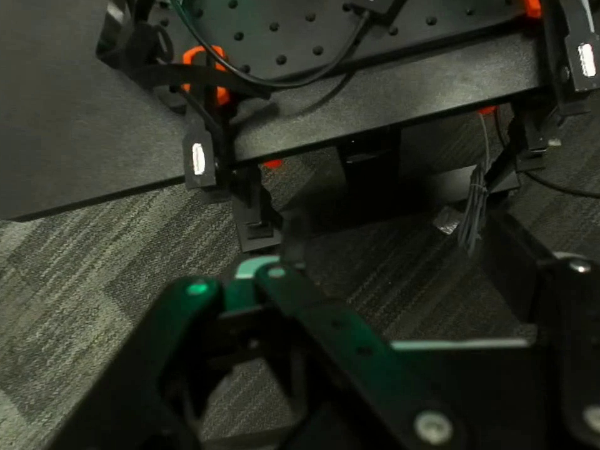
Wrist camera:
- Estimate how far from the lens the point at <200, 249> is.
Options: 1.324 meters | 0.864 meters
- 1.324 meters
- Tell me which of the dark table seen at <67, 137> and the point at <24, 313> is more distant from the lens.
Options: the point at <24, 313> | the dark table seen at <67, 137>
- the point at <24, 313>
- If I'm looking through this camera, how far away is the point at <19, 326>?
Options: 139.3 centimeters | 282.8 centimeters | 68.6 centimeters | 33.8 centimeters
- 139.3 centimeters
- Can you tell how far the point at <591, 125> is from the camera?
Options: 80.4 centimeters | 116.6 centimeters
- 116.6 centimeters
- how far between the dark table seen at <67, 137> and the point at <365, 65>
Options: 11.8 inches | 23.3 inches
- 11.8 inches
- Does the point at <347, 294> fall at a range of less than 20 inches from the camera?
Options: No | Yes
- No
